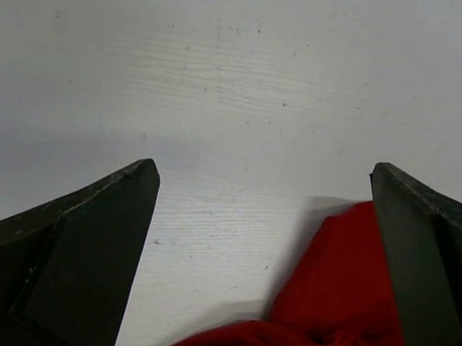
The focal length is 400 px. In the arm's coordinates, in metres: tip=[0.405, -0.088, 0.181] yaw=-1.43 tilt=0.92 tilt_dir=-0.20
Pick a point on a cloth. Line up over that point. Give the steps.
Cloth: at (334, 315)
Going straight down, the gripper lands at: (184, 141)
Error right in the image ≈ 0.120 m
Error up in the image ≈ -0.148 m
Image right, in the arm's axes = (cos(yaw), sin(yaw)) = (cos(-1.43), sin(-1.43)) = (0.140, -0.990)
Image up, in the arm's axes = (-sin(yaw), cos(yaw)) = (0.990, 0.140)
Move = error right × image right + error up × image up = 0.120 × (0.140, -0.990) + (-0.148) × (0.990, 0.140) = (-0.130, -0.140) m
Target = tip + move = (0.405, -0.088) + (-0.130, -0.140) = (0.275, -0.228) m
Length of the move = √((-0.130)² + (-0.140)²) = 0.191 m
Already lined up (within 0.02 m)? 0.191 ≥ 0.02, so no
